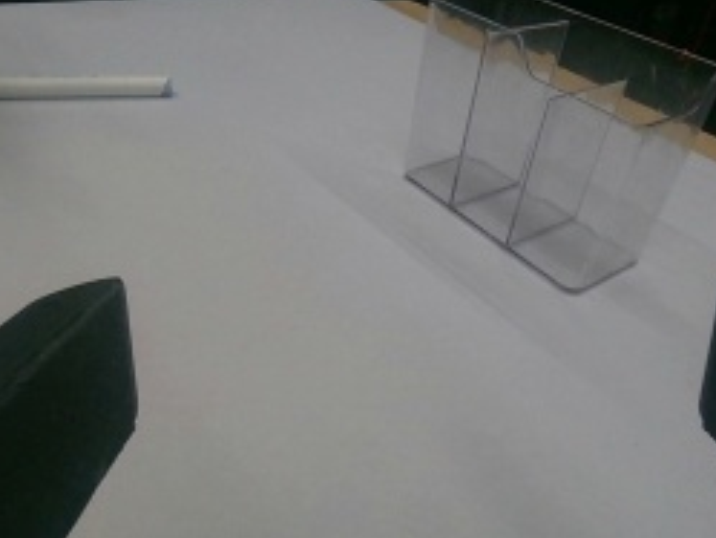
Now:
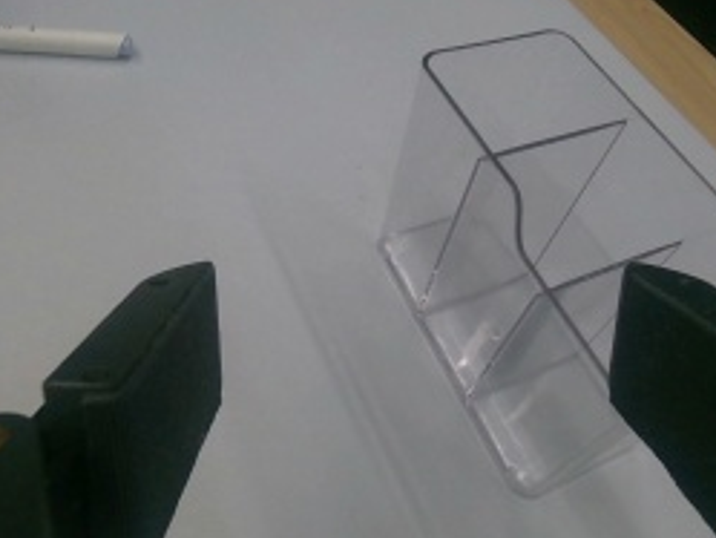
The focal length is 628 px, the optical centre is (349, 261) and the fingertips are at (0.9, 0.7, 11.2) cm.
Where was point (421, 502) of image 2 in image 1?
[498, 303]
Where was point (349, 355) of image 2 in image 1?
[405, 231]
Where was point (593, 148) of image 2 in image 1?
[557, 39]
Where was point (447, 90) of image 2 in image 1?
[456, 9]
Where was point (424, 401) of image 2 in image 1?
[475, 253]
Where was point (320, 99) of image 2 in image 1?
[329, 107]
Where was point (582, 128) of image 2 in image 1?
[546, 26]
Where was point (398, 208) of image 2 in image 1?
[413, 156]
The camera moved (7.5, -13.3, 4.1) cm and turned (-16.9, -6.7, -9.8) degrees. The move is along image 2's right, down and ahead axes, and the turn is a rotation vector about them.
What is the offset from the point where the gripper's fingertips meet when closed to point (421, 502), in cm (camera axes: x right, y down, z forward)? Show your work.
In image 1: (498, 303)
Lens distortion: small
With the camera's turn undone = (498, 303) rotated by (16.9, 6.7, 9.8) degrees = (588, 147)
Parallax in y = 147 - 502 = -355 px
Pixels from centre = 147 - 261 = -114 px
Depth = (focal length * move down - pixels from centre * move ahead) / parallax = (628 * (-13.3) - (-114) * 4.1) / (-355) = (-8352.4 - (-467.4)) / (-355) = -7885 / (-355) = 22.2 cm
Right of the camera = (x - centre x) * depth / focal length = (421 - 349) * 22.2 / 628 = 2.5 cm
Down from the camera = (y - centre y) * depth / focal length = (502 - 261) * 22.2 / 628 = 8.5 cm
Offset = (right, down, depth) - fingertips = (2.5, 8.5, 22.2) - (0.9, 0.7, 11.2) = (1.6, 7.8, 11.0) cm
Would the fingertips close on that exact spot? no
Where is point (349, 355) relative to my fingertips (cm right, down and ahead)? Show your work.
In image 1: (405, 231)
Lens distortion: small
With the camera's turn undone = (405, 231) rotated by (16.9, 6.7, 9.8) degrees = (507, 53)
Parallax in y = 53 - 355 = -302 px
Pixels from centre = 53 - 261 = -208 px
Depth = (focal length * move down - pixels from centre * move ahead) / parallax = (628 * (-13.3) - (-208) * 4.1) / (-302) = (-8352.4 - (-852.8)) / (-302) = -7499.6 / (-302) = 24.8 cm
Right of the camera = (x - centre x) * depth / focal length = (349 - 349) * 24.8 / 628 = 0.0 cm
Down from the camera = (y - centre y) * depth / focal length = (355 - 261) * 24.8 / 628 = 3.7 cm
Offset = (right, down, depth) - fingertips = (0.0, 3.7, 24.8) - (0.9, 0.7, 11.2) = (-0.9, 3.0, 13.6) cm
Would the fingertips close on that exact spot? no
